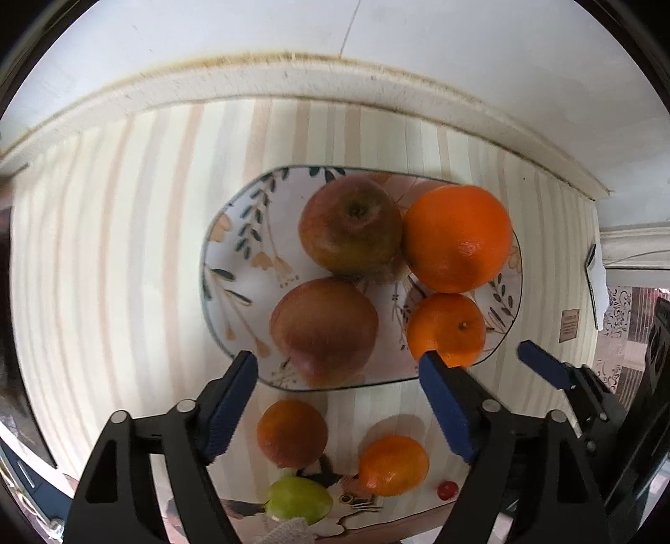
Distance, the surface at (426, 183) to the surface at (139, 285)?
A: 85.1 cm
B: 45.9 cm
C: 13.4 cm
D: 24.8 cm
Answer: D
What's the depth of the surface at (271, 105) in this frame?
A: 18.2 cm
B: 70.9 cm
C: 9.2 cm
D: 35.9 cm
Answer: A
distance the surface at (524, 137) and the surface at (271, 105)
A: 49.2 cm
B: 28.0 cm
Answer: B
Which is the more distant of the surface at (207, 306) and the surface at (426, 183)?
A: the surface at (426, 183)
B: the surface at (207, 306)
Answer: A
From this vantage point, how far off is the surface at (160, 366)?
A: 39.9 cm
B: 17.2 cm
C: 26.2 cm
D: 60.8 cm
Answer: B
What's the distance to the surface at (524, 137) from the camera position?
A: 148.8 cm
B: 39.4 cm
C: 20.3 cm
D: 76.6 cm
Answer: C
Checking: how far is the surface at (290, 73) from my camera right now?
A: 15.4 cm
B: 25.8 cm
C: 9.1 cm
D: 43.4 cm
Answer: A
